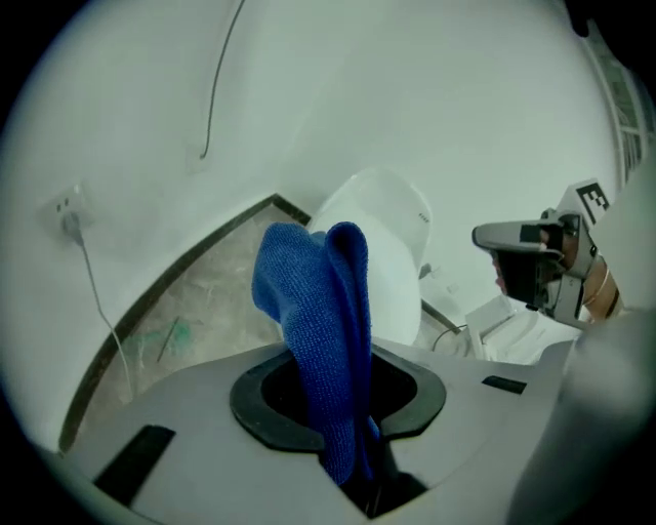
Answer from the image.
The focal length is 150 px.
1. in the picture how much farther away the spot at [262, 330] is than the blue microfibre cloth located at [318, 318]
46.7 centimeters
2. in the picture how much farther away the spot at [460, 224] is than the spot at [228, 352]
36.6 centimeters
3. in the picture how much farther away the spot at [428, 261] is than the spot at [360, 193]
49.8 centimeters
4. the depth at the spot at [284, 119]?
50.0 centimeters
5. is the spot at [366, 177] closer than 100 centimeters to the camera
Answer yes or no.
yes
